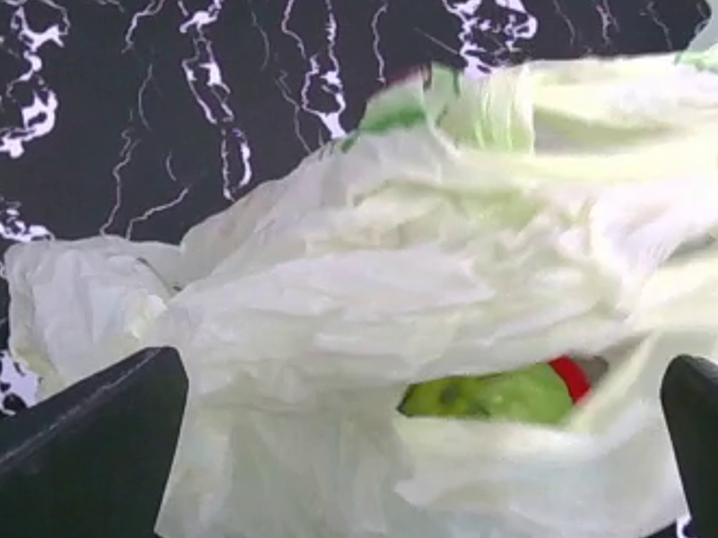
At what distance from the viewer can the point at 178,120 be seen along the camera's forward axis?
1.487ft

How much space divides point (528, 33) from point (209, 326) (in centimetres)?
39.4

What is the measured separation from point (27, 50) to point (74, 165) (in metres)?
0.076

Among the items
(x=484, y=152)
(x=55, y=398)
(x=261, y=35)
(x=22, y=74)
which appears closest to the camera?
(x=55, y=398)

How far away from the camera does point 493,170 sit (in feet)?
0.538

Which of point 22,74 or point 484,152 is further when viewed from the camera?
point 22,74

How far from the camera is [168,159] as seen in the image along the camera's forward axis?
441 mm

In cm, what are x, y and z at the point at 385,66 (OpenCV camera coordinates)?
(1.6, -11.8, 49.2)

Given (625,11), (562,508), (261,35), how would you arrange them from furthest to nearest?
(625,11), (261,35), (562,508)

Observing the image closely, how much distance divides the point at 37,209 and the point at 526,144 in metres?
0.312

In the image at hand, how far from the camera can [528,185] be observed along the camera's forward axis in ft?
0.531

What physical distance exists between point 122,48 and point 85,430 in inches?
15.54

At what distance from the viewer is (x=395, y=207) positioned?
0.567 feet

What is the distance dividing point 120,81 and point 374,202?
1.054ft

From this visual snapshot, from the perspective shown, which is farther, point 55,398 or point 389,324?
point 389,324

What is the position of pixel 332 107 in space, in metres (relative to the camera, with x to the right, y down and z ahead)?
(-0.014, -0.090, 0.473)

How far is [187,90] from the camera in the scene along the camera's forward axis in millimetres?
462

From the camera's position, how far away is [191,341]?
19.4 centimetres

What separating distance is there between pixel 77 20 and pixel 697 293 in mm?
396

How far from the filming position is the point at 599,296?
155mm

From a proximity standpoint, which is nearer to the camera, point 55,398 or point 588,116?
point 55,398

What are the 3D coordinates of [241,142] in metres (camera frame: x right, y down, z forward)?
(-0.061, -0.067, 0.453)

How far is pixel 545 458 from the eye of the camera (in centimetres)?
20.7
